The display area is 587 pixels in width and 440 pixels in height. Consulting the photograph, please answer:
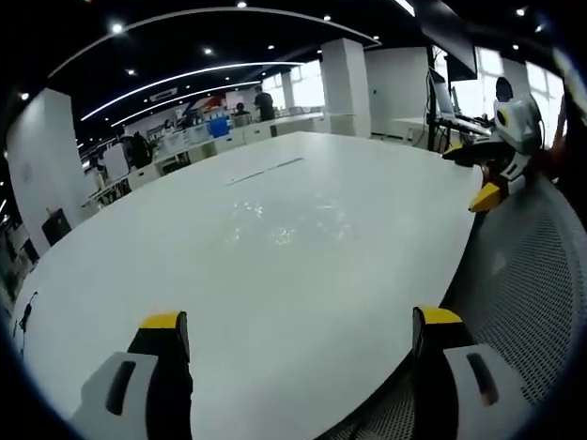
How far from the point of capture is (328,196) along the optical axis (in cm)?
42.4

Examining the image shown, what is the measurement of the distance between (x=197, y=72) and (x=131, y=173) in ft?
14.213

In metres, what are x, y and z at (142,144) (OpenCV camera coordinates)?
(-1.876, -0.934, 1.788)

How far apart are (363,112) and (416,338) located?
5.110 metres

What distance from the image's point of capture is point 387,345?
5.90 inches

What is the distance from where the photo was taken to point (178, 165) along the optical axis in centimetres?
399.7

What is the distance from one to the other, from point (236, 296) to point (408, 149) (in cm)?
83.5

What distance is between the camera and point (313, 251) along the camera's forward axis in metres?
0.286

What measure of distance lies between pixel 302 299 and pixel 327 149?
27.63 inches

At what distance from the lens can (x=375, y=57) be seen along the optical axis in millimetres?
3685

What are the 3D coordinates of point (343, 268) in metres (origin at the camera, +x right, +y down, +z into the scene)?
(0.065, 0.064, 0.249)

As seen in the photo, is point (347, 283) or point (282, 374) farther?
point (347, 283)

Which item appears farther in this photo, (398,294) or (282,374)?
(398,294)

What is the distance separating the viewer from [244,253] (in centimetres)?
30.4

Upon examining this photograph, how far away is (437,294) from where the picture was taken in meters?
0.180

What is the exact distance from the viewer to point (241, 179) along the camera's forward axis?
0.607 metres

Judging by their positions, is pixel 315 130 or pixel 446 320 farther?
pixel 315 130
